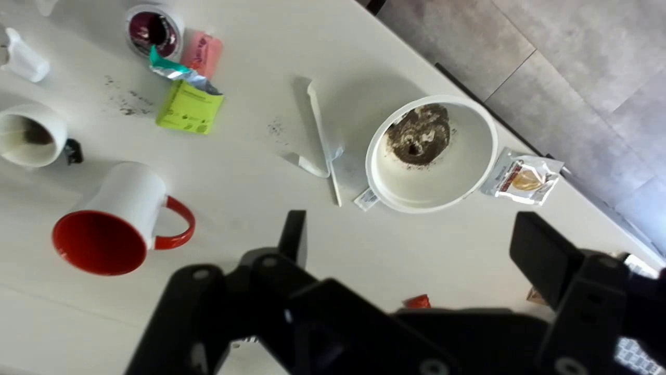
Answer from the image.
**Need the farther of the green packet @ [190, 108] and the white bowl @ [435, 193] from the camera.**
white bowl

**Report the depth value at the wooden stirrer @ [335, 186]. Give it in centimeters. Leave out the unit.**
50.6

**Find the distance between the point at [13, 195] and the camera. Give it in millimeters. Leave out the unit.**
474

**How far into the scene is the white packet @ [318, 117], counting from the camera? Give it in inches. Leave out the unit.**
17.6

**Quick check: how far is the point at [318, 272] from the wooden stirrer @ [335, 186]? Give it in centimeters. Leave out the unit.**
16.4

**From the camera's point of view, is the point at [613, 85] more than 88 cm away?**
Yes.

